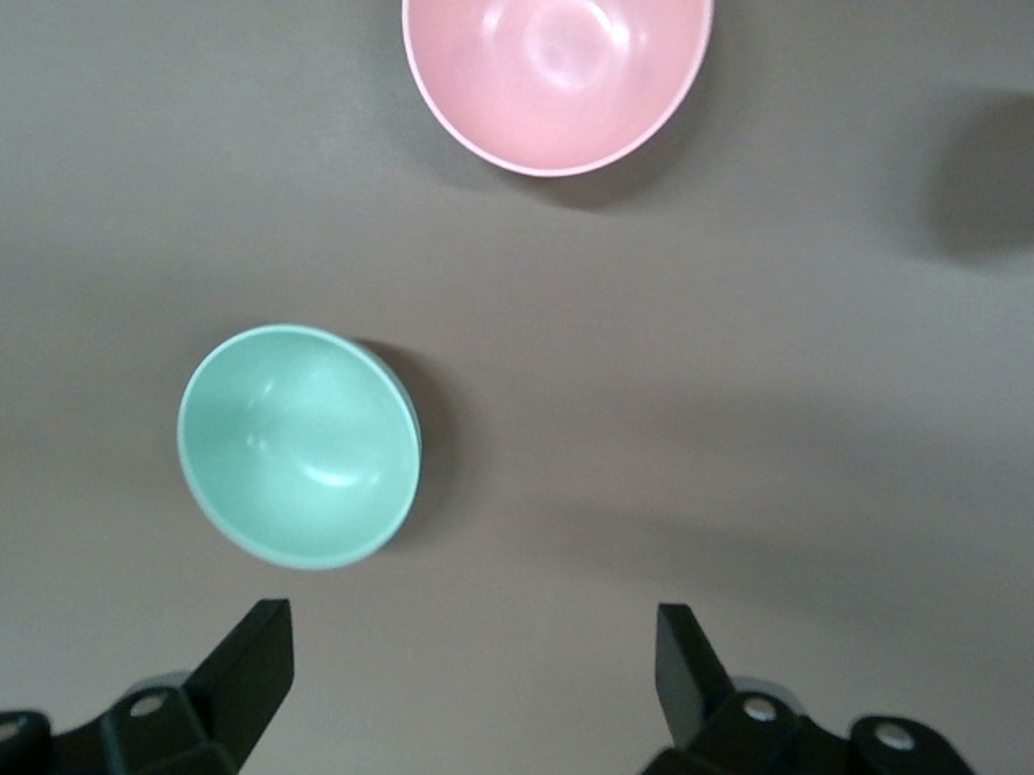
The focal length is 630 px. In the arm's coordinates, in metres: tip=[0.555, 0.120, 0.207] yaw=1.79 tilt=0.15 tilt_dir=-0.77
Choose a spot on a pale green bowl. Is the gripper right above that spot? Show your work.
Pale green bowl: pixel (299, 431)
Spot straight below the gripper: (544, 420)
Gap right in the image ≈ -0.151 m
Gap up in the image ≈ -0.009 m
Image right, in the arm's axes = (cos(yaw), sin(yaw)) = (cos(1.79), sin(1.79)) = (-0.217, 0.976)
Image up, in the arm's axes = (-sin(yaw), cos(yaw)) = (-0.976, -0.217)
Move = gap right × image right + gap up × image up = -0.151 × (-0.217, 0.976) + (-0.009) × (-0.976, -0.217) = (0.042, -0.145) m
Target = tip + move = (0.555, 0.120) + (0.042, -0.145) = (0.597, -0.025) m
Length of the move = √(0.042² + (-0.145)²) = 0.151 m
Lined up (within 0.02 m)? 0.151 ≥ 0.02, so no
